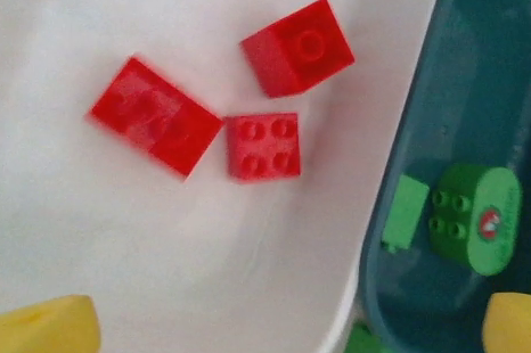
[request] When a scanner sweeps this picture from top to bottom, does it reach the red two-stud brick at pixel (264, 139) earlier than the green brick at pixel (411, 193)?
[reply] yes
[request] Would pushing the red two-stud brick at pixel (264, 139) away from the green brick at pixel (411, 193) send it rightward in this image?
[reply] no
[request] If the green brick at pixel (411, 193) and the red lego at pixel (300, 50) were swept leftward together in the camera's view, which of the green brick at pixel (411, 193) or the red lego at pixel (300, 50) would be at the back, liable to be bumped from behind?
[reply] the green brick
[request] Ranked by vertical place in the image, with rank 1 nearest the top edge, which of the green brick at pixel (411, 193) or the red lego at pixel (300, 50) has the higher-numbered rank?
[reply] the green brick
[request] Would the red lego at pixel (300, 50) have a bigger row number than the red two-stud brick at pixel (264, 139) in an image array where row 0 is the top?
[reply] no
